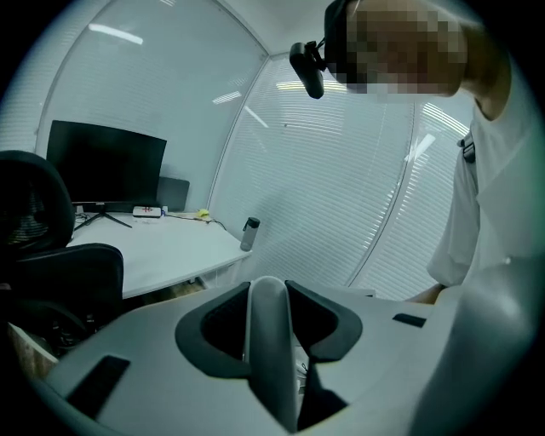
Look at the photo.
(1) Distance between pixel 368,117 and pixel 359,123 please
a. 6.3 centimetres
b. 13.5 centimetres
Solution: a
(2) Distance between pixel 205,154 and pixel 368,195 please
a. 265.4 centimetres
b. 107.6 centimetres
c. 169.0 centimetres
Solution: b
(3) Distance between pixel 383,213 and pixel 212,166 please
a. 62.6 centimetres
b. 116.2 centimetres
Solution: b
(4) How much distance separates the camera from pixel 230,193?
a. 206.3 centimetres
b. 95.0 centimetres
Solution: b
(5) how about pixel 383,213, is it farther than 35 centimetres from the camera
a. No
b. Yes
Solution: b
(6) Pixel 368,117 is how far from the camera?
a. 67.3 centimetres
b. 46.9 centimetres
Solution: b
